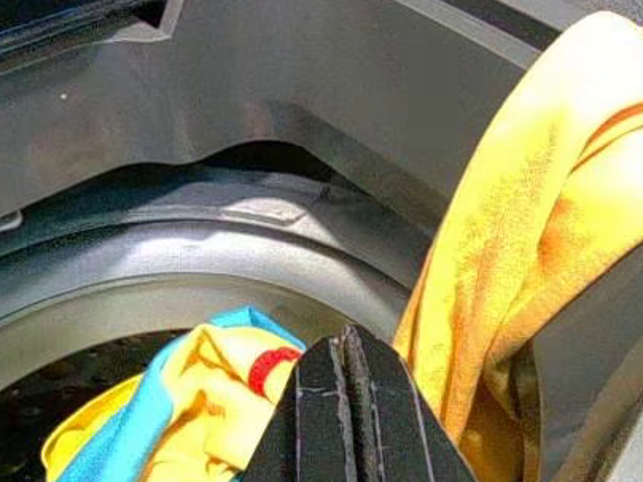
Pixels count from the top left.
What is the depth value of pixel column 304, row 358? No need to be exact.
-> 4 inches
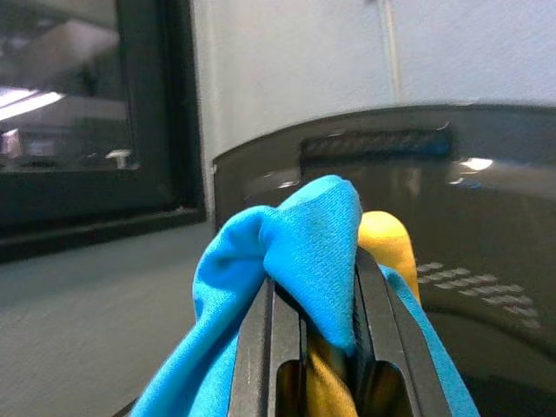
What is the depth value of pixel column 395, row 254?
A. 4 inches
B. 7 inches
C. 11 inches
-> A
